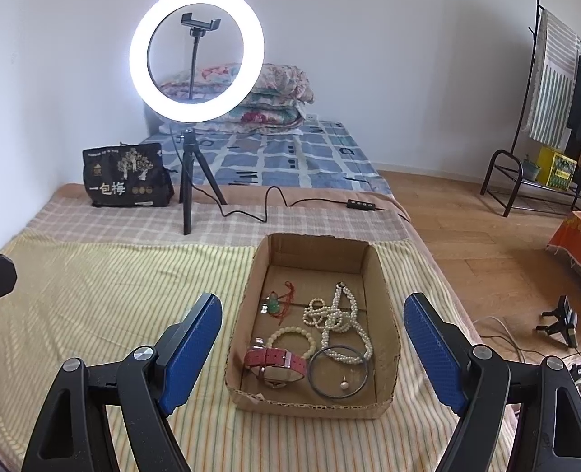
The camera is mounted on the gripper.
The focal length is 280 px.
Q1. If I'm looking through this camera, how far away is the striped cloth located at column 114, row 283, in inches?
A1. about 15.3in

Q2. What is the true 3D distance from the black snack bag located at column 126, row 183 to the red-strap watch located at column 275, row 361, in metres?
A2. about 0.540m

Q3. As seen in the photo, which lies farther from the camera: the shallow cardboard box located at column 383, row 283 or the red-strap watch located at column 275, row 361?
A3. the shallow cardboard box

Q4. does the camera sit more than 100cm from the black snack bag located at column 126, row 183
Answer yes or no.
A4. no

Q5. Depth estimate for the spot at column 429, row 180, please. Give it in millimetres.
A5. about 1741mm

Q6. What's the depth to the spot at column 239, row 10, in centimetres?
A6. about 33.2cm

